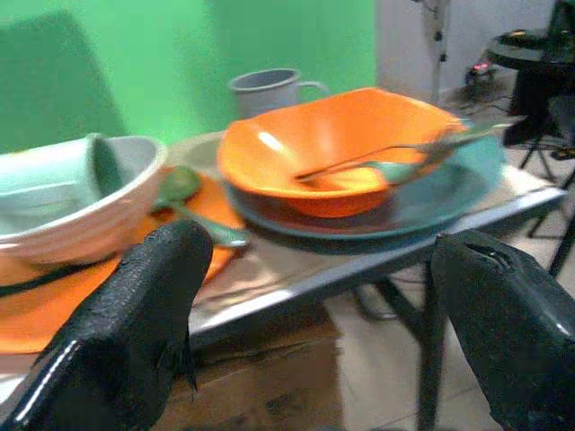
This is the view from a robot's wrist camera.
camera-to-green spoon @ (181, 184) distance (mm)	345
the spot at (190, 191) depth (from camera) (mm)	346
range delta the spot at (181, 214) minus the pale green cup @ (54, 171) (mm)	51
camera depth of the spot at (436, 405) (mm)	567
the spot at (283, 305) minus the spot at (159, 362) depth (mm)	176
